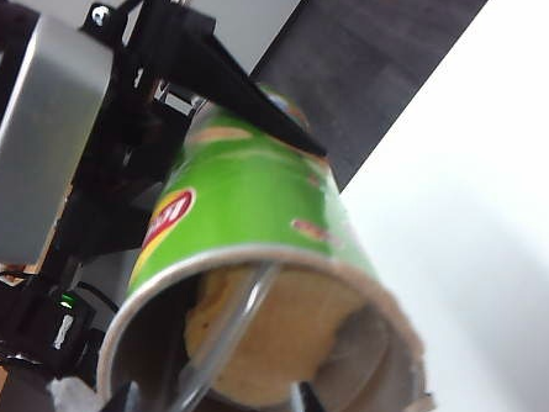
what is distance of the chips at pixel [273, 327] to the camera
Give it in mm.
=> The chips at pixel [273, 327] sits about 148 mm away.
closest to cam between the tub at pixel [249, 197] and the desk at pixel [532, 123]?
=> I'd say the tub.
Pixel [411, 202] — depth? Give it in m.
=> That's 0.48 m.
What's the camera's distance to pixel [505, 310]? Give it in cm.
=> Around 35 cm.
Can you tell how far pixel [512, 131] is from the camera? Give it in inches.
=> Maybe 16 in.
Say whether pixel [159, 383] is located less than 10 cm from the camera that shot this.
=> no
